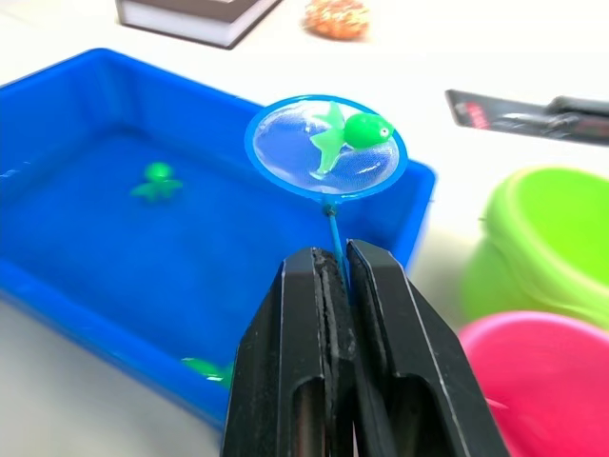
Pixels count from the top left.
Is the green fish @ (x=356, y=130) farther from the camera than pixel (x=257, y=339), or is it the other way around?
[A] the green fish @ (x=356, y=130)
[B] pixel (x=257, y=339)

[A]

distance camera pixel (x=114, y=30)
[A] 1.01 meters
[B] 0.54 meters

[B]

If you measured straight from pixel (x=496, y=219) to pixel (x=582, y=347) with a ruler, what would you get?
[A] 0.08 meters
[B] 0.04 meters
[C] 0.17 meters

[A]

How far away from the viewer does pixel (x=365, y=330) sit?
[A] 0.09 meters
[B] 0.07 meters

[B]

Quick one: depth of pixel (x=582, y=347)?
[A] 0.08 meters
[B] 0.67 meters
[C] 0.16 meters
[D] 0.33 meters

[C]

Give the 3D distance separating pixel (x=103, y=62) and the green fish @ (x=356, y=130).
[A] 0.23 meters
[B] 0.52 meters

[A]

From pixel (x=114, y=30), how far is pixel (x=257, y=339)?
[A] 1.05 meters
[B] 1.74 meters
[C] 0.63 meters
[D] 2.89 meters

[C]

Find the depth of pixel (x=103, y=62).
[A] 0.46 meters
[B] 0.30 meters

[B]

